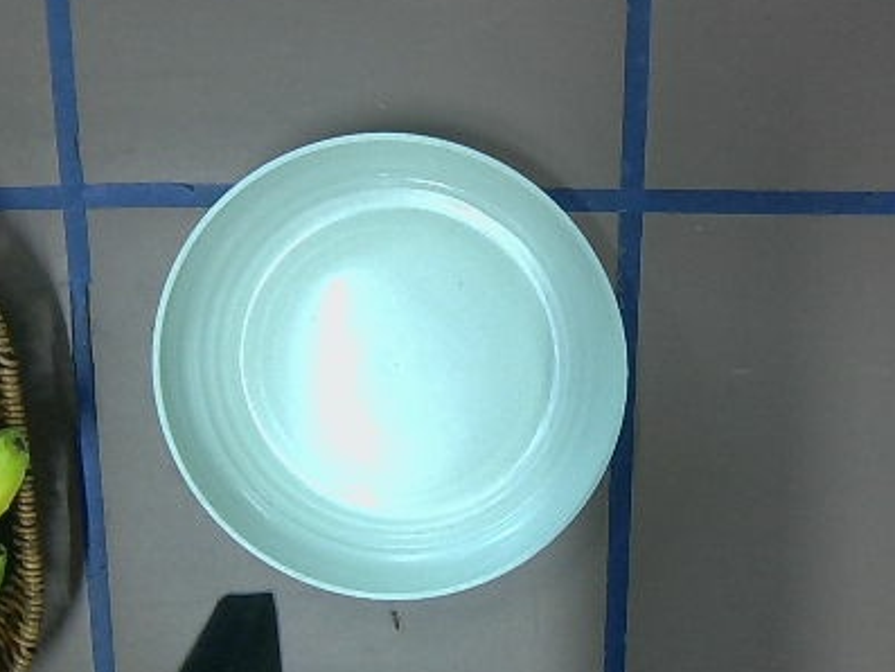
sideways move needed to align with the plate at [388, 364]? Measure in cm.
left: 7.4 cm
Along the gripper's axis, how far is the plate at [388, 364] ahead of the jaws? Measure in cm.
approximately 29.5 cm
